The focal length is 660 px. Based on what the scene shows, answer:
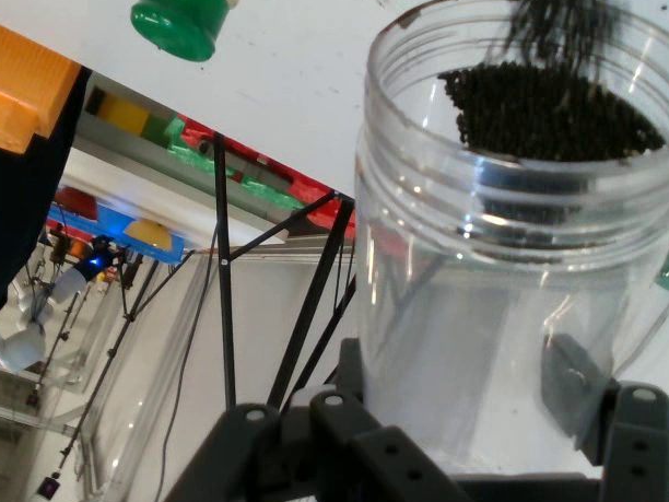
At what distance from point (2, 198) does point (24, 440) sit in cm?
530.6

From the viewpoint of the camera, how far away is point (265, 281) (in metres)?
2.215

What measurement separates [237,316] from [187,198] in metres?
1.117

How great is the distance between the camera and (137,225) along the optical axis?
2004 millimetres

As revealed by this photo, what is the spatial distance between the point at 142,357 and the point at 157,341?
31.3 cm

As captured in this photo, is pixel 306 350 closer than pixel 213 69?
No

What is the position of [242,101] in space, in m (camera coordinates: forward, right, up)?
(0.635, -0.088, 0.143)

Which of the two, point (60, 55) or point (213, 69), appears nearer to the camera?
point (213, 69)

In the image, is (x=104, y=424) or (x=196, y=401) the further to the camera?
(x=104, y=424)

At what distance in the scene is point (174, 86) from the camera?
0.671m

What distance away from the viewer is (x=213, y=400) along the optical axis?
2.356m

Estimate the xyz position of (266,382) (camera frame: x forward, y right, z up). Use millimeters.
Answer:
(1915, -198, -381)

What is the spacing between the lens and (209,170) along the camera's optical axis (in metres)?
1.242

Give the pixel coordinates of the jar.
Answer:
[497, 266]

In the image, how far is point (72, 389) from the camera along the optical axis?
18.774ft

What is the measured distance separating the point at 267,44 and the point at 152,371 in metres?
3.141

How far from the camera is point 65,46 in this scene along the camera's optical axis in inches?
26.69

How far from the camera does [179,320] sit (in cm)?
324.1
